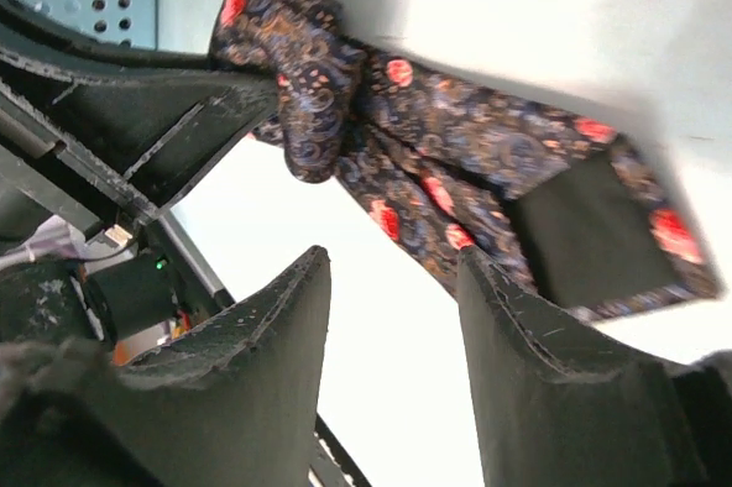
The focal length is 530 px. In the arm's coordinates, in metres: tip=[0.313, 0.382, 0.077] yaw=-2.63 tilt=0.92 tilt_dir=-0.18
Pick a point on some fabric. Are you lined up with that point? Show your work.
Fabric: at (438, 147)
Going straight down, the gripper lands at: (517, 197)
Error right in the picture ≈ -0.036 m
Error up in the picture ≈ 0.012 m
Picture right, in the arm's axes = (cos(yaw), sin(yaw)) = (cos(-2.63), sin(-2.63)) = (-0.872, -0.490)
Picture up, in the arm's axes = (-sin(yaw), cos(yaw)) = (0.490, -0.872)
Move = error right × picture right + error up × picture up = -0.036 × (-0.872, -0.490) + 0.012 × (0.490, -0.872) = (0.037, 0.007) m
Target = tip + move = (0.313, 0.382) + (0.037, 0.007) = (0.350, 0.389) m
Length of the move = √(0.037² + 0.007²) = 0.038 m
Lined up (within 0.02 m)? 0.038 ≥ 0.02, so no
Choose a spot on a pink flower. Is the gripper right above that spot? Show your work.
Pink flower: at (672, 234)
Going straight down, the gripper lands at: (517, 197)
Error right in the picture ≈ 0.052 m
Error up in the picture ≈ 0.001 m
Picture right, in the arm's axes = (cos(yaw), sin(yaw)) = (cos(-2.63), sin(-2.63)) = (-0.872, -0.490)
Picture up, in the arm's axes = (-sin(yaw), cos(yaw)) = (0.490, -0.872)
Move = error right × picture right + error up × picture up = 0.052 × (-0.872, -0.490) + 0.001 × (0.490, -0.872) = (-0.045, -0.026) m
Target = tip + move = (0.313, 0.382) + (-0.045, -0.026) = (0.268, 0.356) m
Length of the move = √((-0.045)² + (-0.026)²) = 0.052 m
Lined up (within 0.02 m)? 0.052 ≥ 0.02, so no
